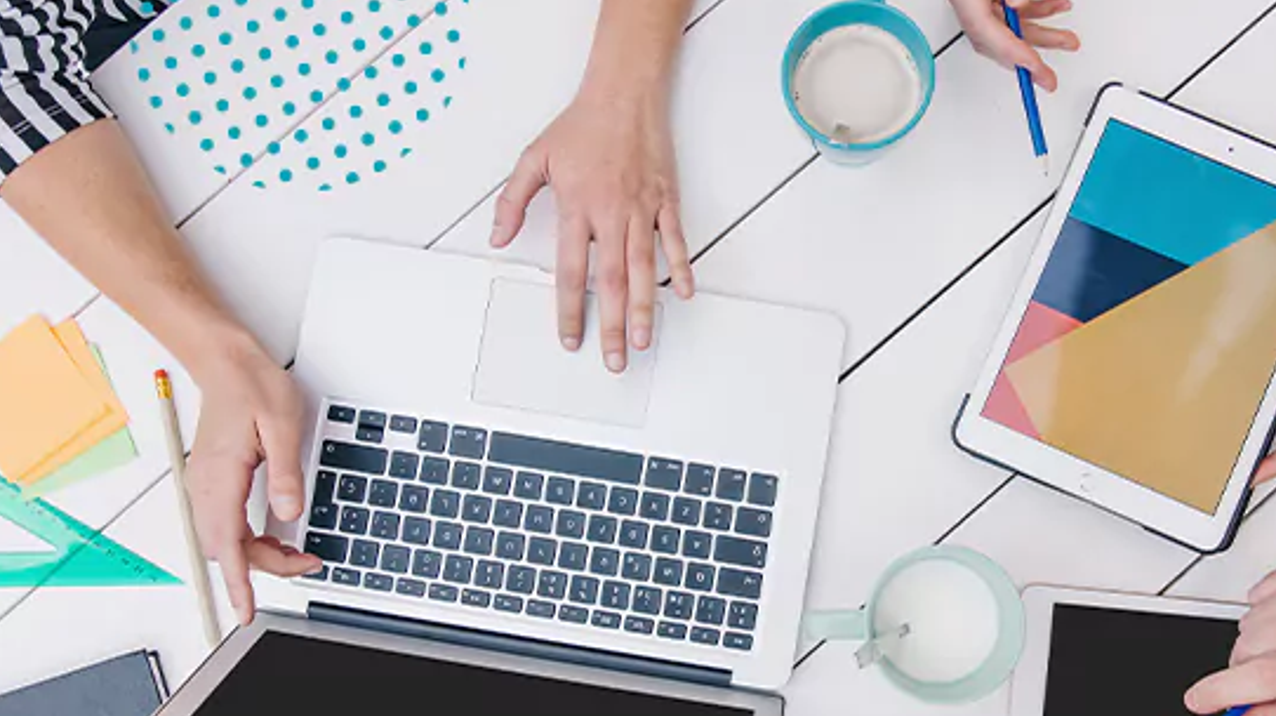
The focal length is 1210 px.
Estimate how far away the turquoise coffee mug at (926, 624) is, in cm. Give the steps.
Opposite edges: (802, 624), (1025, 624)
Physical size ≈ 15.9 cm
Apparent size = 1025 - 802 = 223 px
Distance = focal length × physical size / apparent size = 1210 × 15.9 / 223 = 86.3 cm
